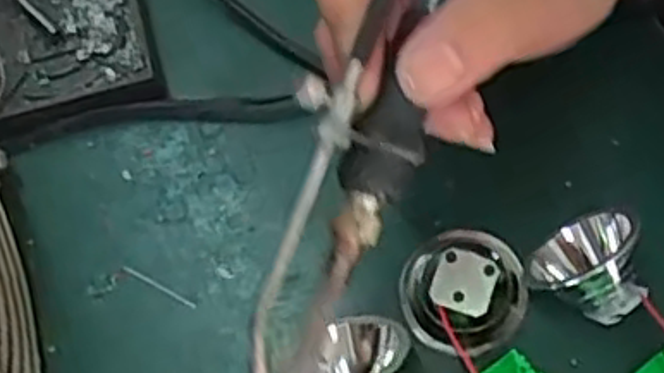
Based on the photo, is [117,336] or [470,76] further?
[117,336]

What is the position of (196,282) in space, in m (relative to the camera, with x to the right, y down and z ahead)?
(-0.047, 0.033, 0.353)

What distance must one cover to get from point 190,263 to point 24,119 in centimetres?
7.9

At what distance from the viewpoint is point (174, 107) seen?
1.217 feet

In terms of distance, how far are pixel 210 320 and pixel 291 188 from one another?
0.055m

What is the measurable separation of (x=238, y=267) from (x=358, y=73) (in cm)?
12.2

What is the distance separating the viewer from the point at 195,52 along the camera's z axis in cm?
37.4

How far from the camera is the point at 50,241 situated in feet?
1.178

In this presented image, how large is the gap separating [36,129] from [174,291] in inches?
3.12

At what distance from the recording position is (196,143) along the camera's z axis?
1.217 ft

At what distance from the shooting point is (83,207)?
366 mm

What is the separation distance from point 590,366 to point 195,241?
0.147 metres

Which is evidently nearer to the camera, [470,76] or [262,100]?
[470,76]

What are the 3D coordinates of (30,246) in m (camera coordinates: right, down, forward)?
(-0.105, 0.020, 0.357)

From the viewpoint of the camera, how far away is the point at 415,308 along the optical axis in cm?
35.3

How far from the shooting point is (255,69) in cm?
36.9

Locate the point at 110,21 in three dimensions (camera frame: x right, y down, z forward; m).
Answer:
(-0.083, -0.063, 0.377)

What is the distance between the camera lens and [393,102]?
25.8 centimetres

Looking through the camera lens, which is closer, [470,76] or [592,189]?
[470,76]

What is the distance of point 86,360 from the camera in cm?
34.4
